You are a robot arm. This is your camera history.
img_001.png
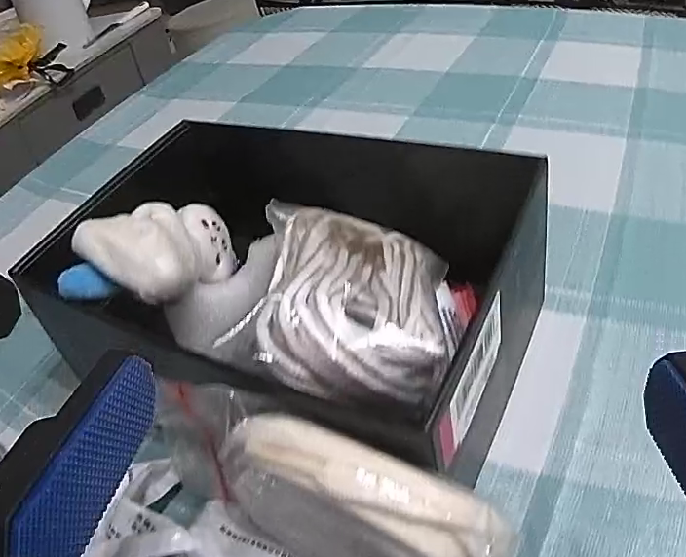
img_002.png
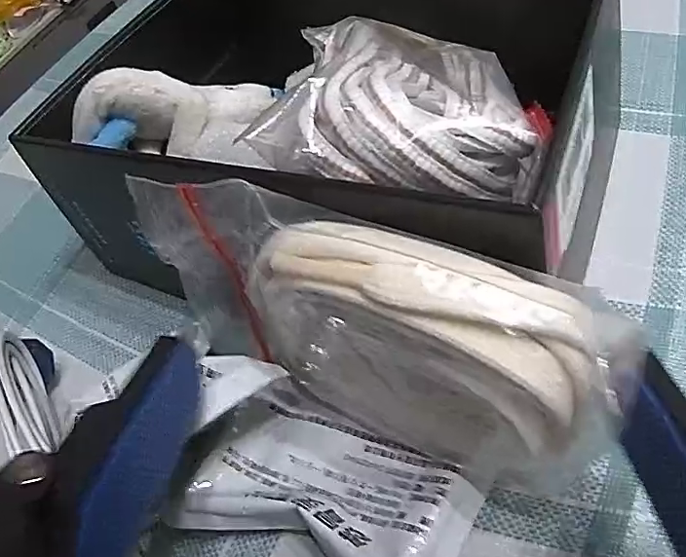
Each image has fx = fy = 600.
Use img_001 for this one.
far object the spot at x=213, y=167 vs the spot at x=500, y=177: The spot at x=213, y=167.
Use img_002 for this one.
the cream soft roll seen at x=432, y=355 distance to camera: 10.5 cm.
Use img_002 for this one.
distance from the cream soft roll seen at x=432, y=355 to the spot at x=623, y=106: 15.7 cm.
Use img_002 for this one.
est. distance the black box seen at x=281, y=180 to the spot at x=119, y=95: 9.5 cm.
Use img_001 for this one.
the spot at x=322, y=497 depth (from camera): 13.6 cm.
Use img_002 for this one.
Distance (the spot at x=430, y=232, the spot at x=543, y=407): 3.8 cm.
